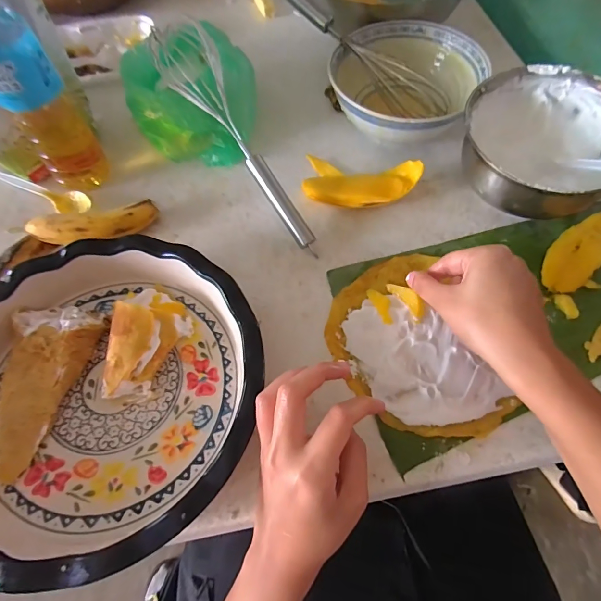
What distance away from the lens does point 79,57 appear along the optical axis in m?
0.514

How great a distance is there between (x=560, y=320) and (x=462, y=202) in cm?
15.6

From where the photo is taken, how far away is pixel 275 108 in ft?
1.647

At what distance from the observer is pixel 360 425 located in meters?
0.306

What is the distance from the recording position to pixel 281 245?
0.397m

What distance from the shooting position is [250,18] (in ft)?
1.914

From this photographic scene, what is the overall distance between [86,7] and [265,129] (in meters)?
0.340

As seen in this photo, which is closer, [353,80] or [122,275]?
[122,275]

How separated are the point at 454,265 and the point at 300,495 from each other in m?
0.208

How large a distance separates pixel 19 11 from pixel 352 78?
32.3 cm

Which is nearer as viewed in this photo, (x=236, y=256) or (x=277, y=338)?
(x=277, y=338)

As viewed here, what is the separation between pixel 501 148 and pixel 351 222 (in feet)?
0.564

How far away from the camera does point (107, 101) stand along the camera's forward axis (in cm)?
47.9

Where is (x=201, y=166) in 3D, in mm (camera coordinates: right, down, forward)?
(-116, -156, 439)

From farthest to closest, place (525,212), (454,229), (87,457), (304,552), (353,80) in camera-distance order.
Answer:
(353,80) > (454,229) > (525,212) > (87,457) > (304,552)

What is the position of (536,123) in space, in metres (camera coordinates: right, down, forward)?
(0.250, -0.187, 0.400)

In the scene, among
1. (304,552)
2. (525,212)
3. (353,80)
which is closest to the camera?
(304,552)

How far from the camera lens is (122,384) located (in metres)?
0.304

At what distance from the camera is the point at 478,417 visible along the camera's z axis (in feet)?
0.989

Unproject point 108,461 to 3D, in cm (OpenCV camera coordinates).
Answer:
(-14.8, 12.5, 29.2)

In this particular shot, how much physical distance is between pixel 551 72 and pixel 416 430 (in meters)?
0.380

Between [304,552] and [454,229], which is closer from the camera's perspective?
[304,552]

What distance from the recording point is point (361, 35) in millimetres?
446
